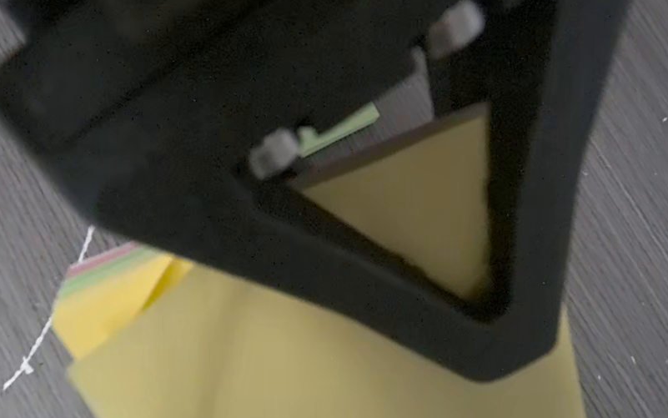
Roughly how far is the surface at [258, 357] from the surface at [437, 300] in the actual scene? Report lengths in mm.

32 millimeters

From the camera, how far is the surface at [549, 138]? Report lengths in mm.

72 millimeters

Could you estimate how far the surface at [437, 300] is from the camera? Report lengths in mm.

84 millimeters

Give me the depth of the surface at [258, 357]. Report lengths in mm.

95 millimeters

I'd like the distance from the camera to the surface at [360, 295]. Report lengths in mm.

78 millimeters

